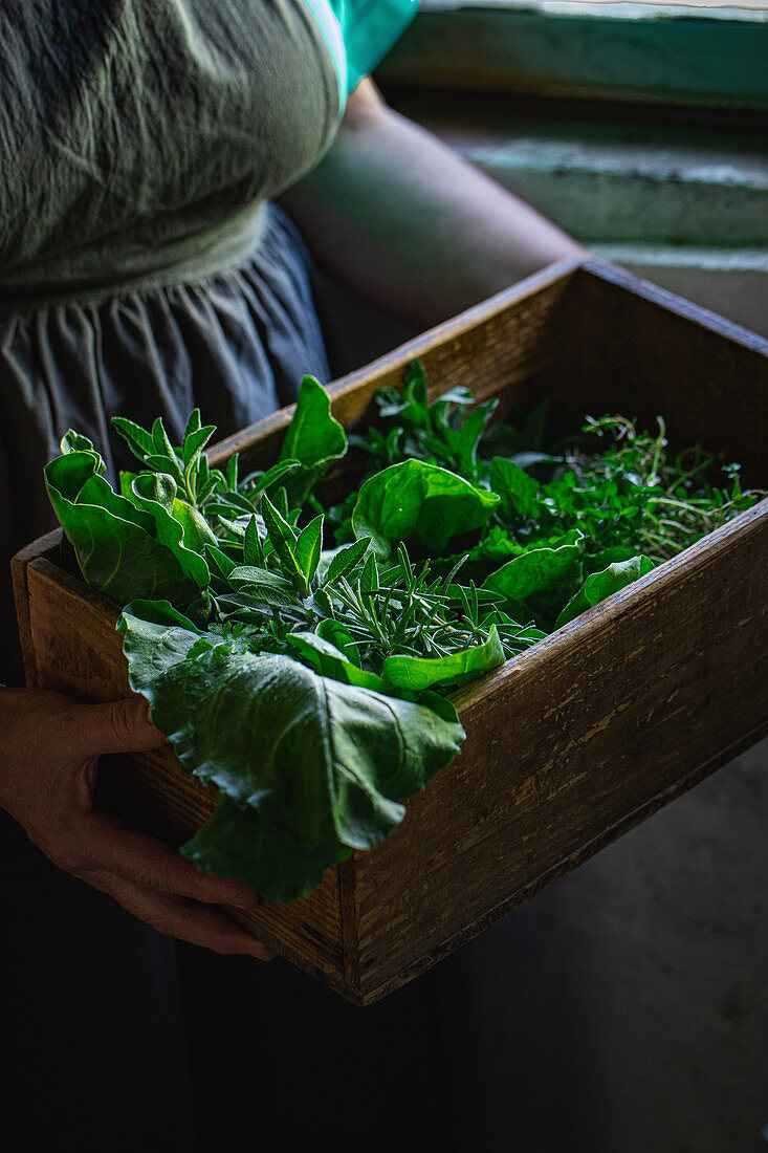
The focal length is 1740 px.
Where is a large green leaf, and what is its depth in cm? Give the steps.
Location: (283, 752)
Opposite edges: (124, 648), (398, 821)
Size in pixels = √((398 − 124)² + (821 − 648)²) = 324 px
Actual size ≈ 14.0 cm
Depth = focal length × actual size / size in pixels = 1740 × 14.0 / 324 = 75.2 cm
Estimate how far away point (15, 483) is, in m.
1.113
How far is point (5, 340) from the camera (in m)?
1.067
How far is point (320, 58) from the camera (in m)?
1.068
